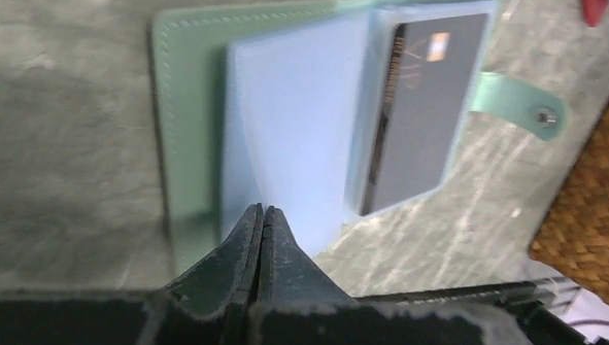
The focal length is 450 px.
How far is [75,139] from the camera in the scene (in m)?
0.117

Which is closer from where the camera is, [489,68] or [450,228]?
[489,68]

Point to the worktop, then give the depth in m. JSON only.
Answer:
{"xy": [5, 38], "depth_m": 0.096}

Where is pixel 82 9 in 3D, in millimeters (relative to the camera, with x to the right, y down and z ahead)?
(-53, -39, 103)

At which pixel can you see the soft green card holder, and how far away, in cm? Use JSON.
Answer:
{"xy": [184, 100], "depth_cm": 13.2}

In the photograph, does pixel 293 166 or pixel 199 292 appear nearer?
pixel 199 292

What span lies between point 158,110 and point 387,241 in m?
0.165

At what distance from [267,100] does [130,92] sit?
1.76 inches

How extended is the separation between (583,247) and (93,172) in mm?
415

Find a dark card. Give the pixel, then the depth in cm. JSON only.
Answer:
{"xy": [420, 110], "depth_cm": 19.1}

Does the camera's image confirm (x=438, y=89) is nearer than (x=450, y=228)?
Yes

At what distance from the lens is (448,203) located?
280 millimetres

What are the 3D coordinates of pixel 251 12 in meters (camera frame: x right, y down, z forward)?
(-0.016, -0.048, 0.132)

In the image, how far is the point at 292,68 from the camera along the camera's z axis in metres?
0.148

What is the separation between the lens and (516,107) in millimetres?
234

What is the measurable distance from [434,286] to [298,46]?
0.807ft

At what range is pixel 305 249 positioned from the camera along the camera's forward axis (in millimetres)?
201

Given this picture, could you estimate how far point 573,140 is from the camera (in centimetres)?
37.0

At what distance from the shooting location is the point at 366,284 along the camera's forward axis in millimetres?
265

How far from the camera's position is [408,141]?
0.197 m
